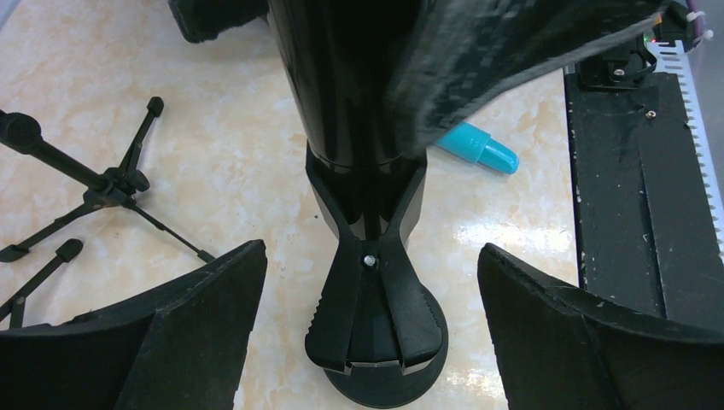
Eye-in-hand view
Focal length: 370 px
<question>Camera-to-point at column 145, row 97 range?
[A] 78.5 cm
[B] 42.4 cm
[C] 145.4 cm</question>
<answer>B</answer>
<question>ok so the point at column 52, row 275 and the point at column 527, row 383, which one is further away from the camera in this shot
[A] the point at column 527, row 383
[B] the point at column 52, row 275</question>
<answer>B</answer>
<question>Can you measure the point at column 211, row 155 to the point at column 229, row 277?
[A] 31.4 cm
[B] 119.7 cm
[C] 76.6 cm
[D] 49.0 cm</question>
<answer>A</answer>
